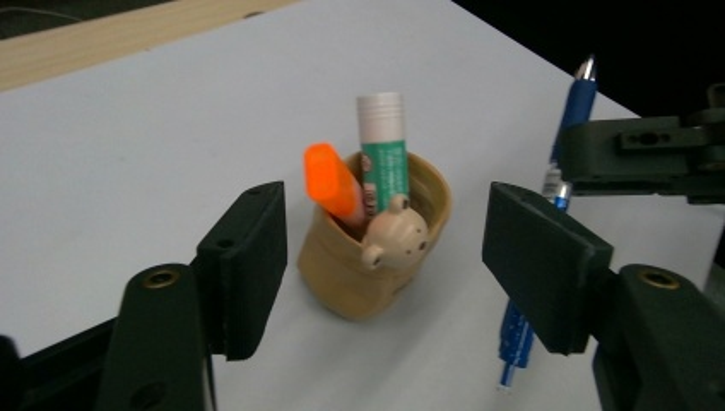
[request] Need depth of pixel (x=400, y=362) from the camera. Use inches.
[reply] Approximately 9.0 inches.
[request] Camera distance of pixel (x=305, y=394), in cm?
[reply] Approximately 20.8 centimetres.
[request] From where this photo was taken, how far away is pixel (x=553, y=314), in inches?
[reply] Approximately 3.1 inches.
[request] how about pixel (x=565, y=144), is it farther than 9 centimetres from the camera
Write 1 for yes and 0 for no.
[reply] 1
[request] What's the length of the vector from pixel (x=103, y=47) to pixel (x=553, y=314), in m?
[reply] Approximately 0.450 metres.
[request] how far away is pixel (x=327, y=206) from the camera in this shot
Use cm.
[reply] Approximately 16.3 centimetres.
